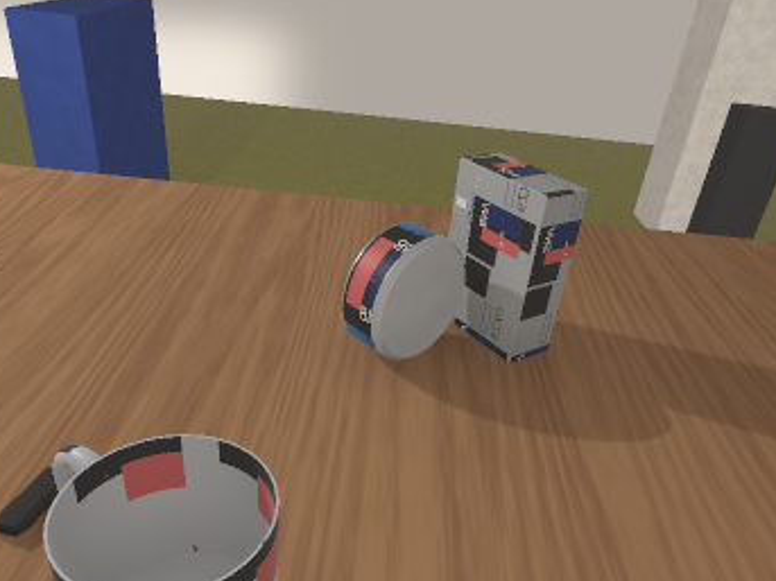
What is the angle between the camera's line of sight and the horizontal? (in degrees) 28
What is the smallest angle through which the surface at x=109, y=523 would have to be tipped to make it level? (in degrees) 89
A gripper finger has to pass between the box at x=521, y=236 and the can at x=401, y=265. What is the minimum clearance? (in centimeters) 1
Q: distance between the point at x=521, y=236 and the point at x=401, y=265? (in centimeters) 8
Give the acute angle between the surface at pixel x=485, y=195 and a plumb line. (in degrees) 0
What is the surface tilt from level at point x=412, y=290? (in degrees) 90
